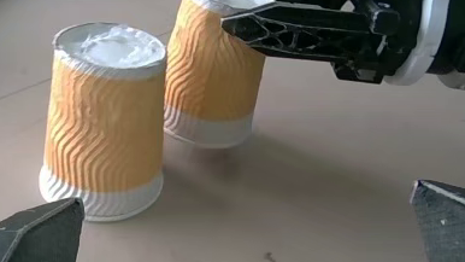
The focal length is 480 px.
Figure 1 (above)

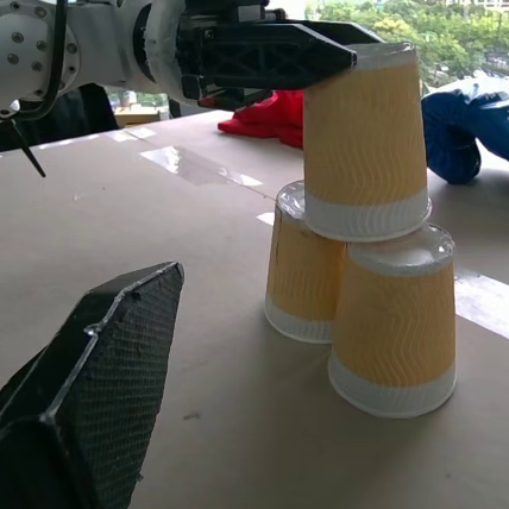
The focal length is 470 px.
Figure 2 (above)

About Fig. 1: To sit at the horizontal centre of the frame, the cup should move right.
